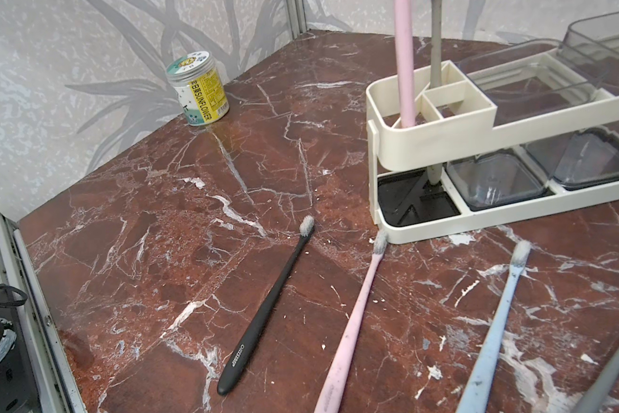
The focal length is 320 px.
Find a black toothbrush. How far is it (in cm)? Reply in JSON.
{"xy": [237, 361], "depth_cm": 26.5}
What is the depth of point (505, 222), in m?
0.292
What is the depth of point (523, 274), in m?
0.259
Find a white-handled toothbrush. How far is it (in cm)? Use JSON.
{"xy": [474, 400], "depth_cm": 20.7}
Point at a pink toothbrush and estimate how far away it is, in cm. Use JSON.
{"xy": [332, 390], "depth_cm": 23.2}
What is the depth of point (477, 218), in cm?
28.8
